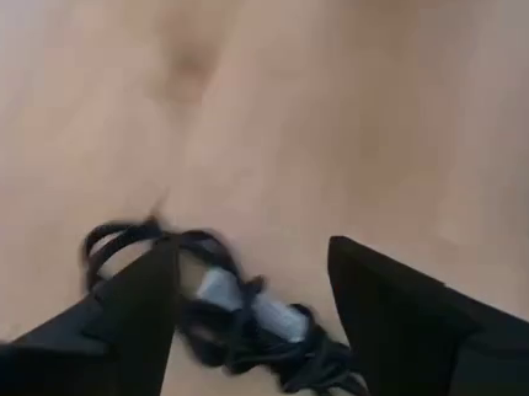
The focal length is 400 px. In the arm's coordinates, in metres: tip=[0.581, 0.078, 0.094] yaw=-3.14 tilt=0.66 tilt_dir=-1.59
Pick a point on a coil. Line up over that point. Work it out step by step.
Coil: at (240, 316)
Where the gripper would land: (239, 282)
Offset right in the picture: about 0.000 m
Offset up in the picture: about -0.015 m
Picture right, in the arm's axes = (cos(yaw), sin(yaw)) = (cos(-3.14), sin(-3.14)) = (-1.000, -0.002)
Picture up, in the arm's axes = (-sin(yaw), cos(yaw)) = (0.002, -1.000)
Move = offset right * picture right + offset up * picture up = 0.000 * (-1.000, -0.002) + (-0.015) * (0.002, -1.000) = (0.000, 0.015) m
Goal = tip + move = (0.581, 0.078) + (0.000, 0.015) = (0.581, 0.093) m
Length of the move = sqrt(0.000^2 + 0.015^2) = 0.015 m
Lined up already (within 0.02 m)? 0.015 < 0.02, so yes
